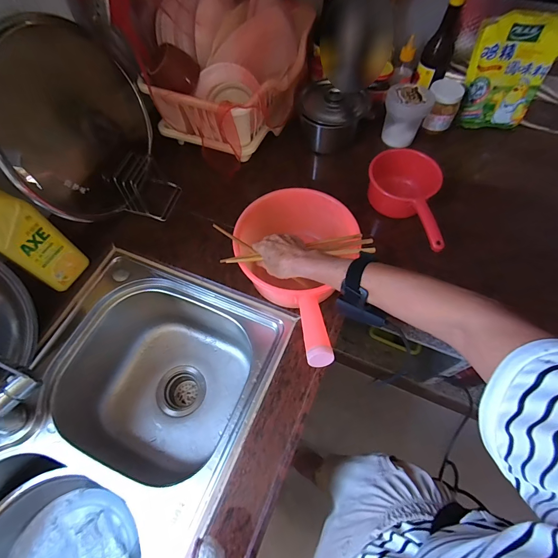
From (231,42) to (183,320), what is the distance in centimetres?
62.3

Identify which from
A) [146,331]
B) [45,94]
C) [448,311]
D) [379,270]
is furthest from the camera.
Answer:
[146,331]

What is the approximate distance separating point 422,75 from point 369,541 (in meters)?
0.920

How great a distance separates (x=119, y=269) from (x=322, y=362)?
0.479m

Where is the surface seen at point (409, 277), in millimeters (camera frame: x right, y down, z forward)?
(144, -1, 357)

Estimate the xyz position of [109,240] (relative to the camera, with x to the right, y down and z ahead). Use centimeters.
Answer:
(-36.1, -8.3, 69.3)

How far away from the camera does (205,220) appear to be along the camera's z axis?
0.709 metres

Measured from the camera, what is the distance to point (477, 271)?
65.0 centimetres

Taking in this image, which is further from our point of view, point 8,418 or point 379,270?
point 8,418

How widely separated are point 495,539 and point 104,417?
0.726 metres

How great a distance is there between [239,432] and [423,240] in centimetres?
50.4

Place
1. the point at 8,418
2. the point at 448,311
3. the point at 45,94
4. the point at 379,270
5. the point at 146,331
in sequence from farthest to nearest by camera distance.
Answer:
1. the point at 146,331
2. the point at 45,94
3. the point at 8,418
4. the point at 379,270
5. the point at 448,311

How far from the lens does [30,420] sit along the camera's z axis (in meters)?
0.546

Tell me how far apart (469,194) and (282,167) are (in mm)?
435

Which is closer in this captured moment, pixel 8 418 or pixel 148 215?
pixel 8 418

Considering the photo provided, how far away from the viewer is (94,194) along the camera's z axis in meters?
0.716

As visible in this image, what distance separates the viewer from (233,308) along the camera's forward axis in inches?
25.18

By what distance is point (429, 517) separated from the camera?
349 millimetres

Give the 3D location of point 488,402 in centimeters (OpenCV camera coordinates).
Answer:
(16.7, 9.8, 25.8)

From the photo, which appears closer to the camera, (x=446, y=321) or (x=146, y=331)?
(x=446, y=321)

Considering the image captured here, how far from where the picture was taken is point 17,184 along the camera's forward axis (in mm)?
517

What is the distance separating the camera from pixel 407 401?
4.295ft

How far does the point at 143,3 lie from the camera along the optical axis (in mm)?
659
